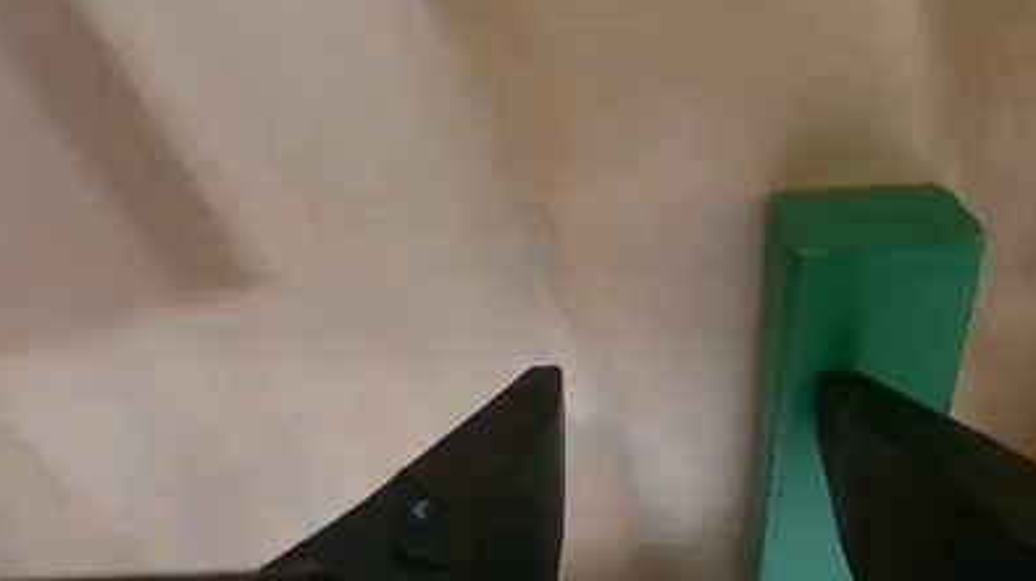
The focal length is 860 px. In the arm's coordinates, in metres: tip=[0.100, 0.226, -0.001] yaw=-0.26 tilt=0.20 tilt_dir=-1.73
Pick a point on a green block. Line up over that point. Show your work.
Green block: pixel (861, 311)
Where the gripper would land: (710, 337)
Offset right in the image ~ 0.016 m
Offset up in the image ~ 0.014 m
Image right, in the arm's axes = (cos(yaw), sin(yaw)) = (cos(-0.26), sin(-0.26)) = (0.966, -0.257)
Image up, in the arm's axes = (-sin(yaw), cos(yaw)) = (0.257, 0.966)
Move = offset right * image right + offset up * image up = 0.016 * (0.966, -0.257) + 0.014 * (0.257, 0.966) = (0.019, 0.009) m
Target = tip + move = (0.100, 0.226) + (0.019, 0.009) = (0.119, 0.235) m
Length of the move = sqrt(0.019**2 + 0.009**2) = 0.021 m
Lined up already (within 0.02 m)? 0.021 >= 0.02, so no
